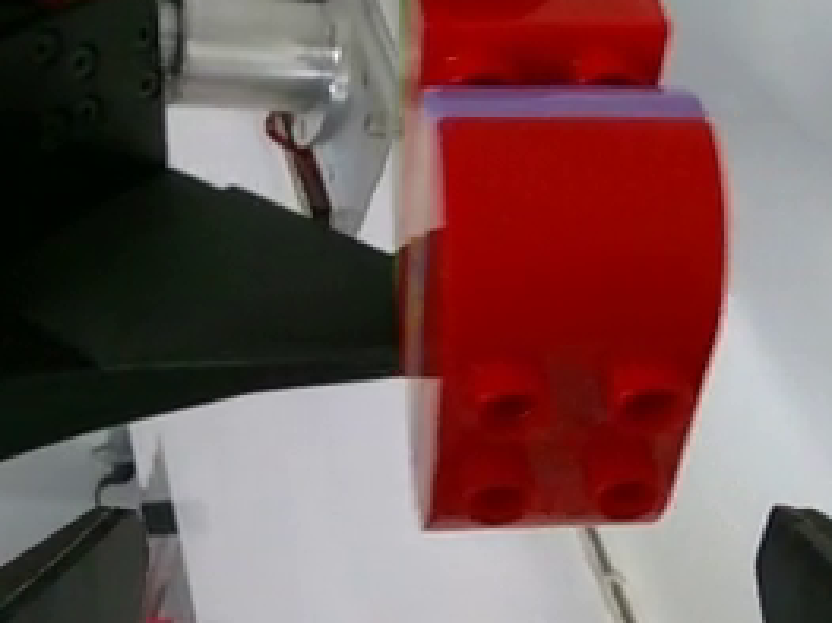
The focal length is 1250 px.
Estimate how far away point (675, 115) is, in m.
0.142
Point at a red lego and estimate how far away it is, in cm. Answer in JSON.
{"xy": [564, 210], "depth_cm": 13.5}
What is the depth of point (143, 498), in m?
1.036
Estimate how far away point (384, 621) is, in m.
0.576
